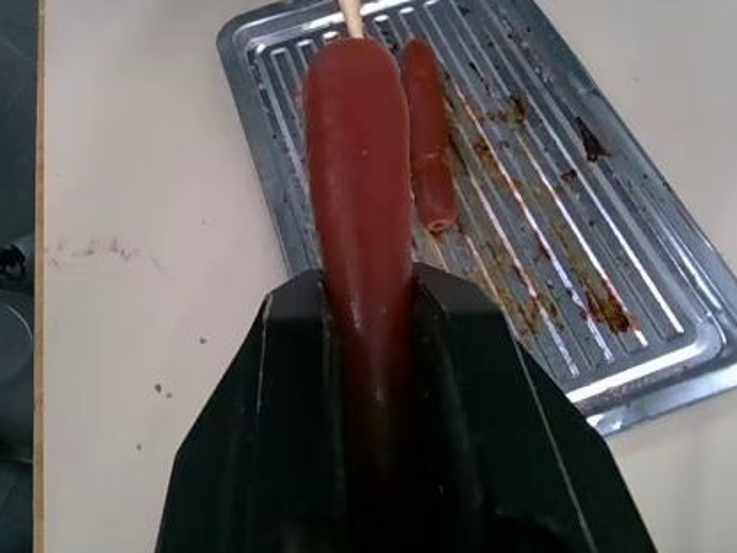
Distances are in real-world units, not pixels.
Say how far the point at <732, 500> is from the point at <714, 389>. 3.1 centimeters
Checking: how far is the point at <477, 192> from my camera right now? 26.0 centimeters
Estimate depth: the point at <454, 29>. 29.4 centimeters
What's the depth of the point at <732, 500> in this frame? 21.0 centimeters
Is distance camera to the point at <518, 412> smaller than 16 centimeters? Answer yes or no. yes
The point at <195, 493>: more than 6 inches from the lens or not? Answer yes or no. no
